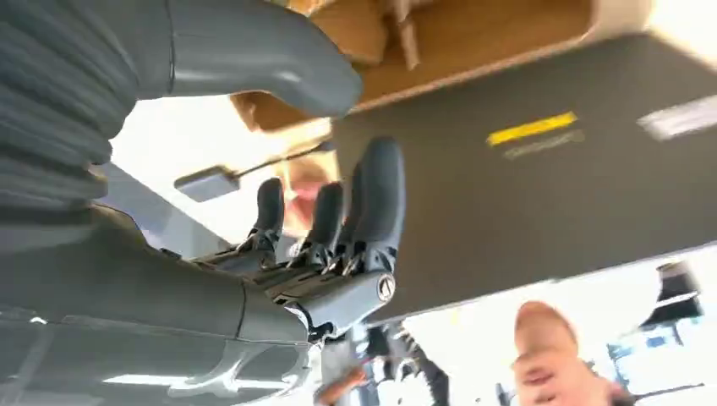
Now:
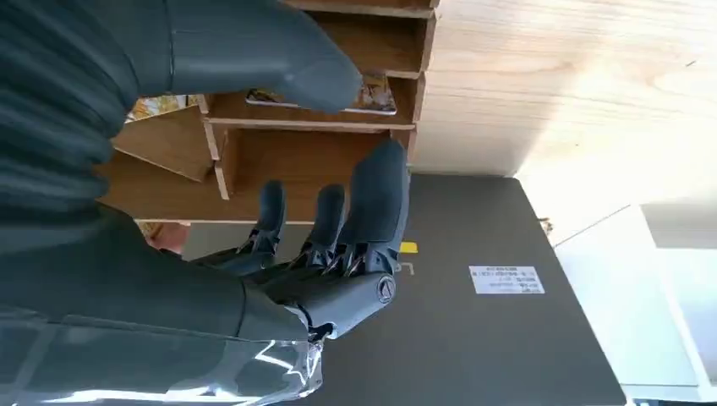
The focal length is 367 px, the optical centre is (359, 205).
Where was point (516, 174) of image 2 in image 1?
[648, 23]
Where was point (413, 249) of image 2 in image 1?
[570, 119]
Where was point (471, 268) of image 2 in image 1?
[641, 119]
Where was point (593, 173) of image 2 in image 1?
out of view
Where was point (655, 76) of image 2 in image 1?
out of view
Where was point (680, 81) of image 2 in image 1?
out of view
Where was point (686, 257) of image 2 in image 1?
out of view
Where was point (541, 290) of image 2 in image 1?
out of view
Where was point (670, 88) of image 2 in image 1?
out of view
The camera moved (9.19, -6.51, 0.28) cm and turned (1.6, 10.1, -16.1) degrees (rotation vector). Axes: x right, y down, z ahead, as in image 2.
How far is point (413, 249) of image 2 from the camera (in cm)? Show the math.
Same point in image 1: (570, 119)
Lens distortion: small
With the camera's turn undone = (570, 119) rotated by (-1.6, -10.1, 16.1) degrees = (504, 184)
Parallax in x = 504 - 413 = 91 px
Pixels from centre = 504 - 359 = 145 px
Depth = (focal length · move right - pixels from centre · move ahead) / parallax = (367 · 9.19 - 145 · 0.28) / 91 = (3372.73 - 40.6) / 91 = 3332.13 / 91 = 36.6 cm
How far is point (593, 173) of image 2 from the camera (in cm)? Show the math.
Same point in image 1: out of view, so can't triangulate
Depth by eye ≈ 47.0 cm
